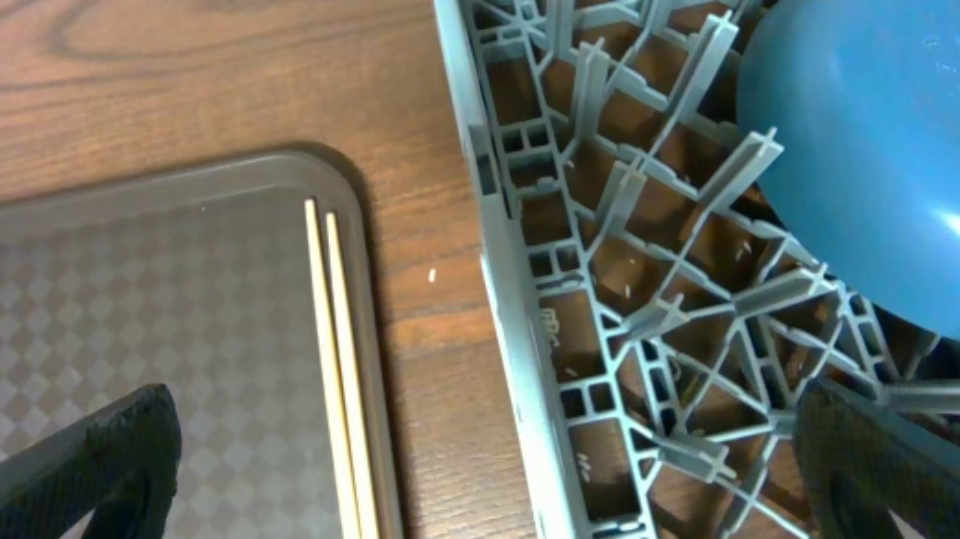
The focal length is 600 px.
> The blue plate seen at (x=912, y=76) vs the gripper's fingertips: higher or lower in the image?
higher
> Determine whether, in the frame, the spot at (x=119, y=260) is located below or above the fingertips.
above
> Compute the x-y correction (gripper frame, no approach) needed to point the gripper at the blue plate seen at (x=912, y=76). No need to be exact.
right 6 inches, then up 1 inch
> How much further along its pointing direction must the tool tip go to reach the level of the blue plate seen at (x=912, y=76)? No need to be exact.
6 inches
